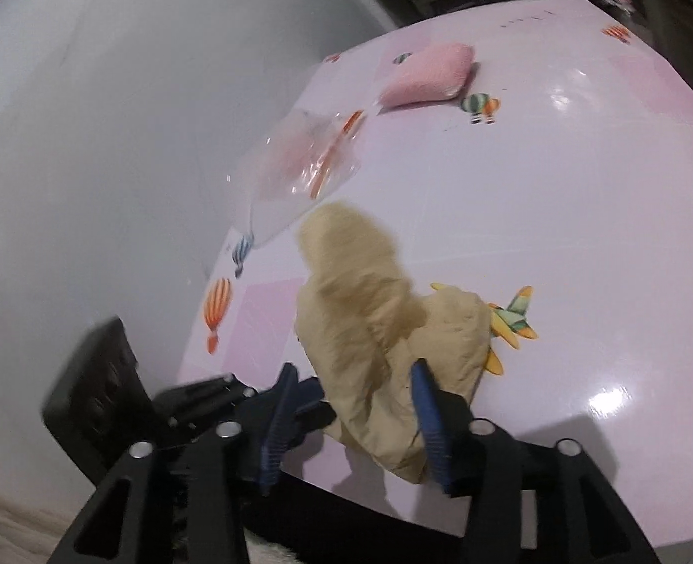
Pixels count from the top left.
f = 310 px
Is the point at (129,133) farther from the camera than the point at (487,173), or is it the other way around? Use a full sentence.
=> Of the two, the point at (129,133) and the point at (487,173), the farther is the point at (129,133).
Given the point at (236,335) and the point at (528,261), return the one farther from the camera. Use a full sentence.
=> Between the point at (528,261) and the point at (236,335), the one that lies farther from the camera is the point at (236,335).
How far away does the point at (265,309) sit from the point where this was shot? No need to be exact. Use a full sentence.
=> From where the picture was taken, the point at (265,309) is about 27cm away.
What distance is there between the point at (129,133) and the point at (197,199)? No need to be exact. Use a full sentence.
=> distance from the point at (129,133) to the point at (197,199) is roughly 15cm
What distance separates the point at (197,199) from the camera? No need to be exact. Use a full sentence.
=> From the lens, the point at (197,199) is about 41cm away.
What's the spatial distance between the point at (390,184) and the point at (236,335)? No need to be exact. Use a full sentence.
=> The 3D distance between the point at (390,184) and the point at (236,335) comes to 20cm.
Work out how far the point at (265,309) is from the point at (528,261). No need to be exact. Use a full sentence.
=> Taking depth into account, the point at (265,309) and the point at (528,261) are 22cm apart.
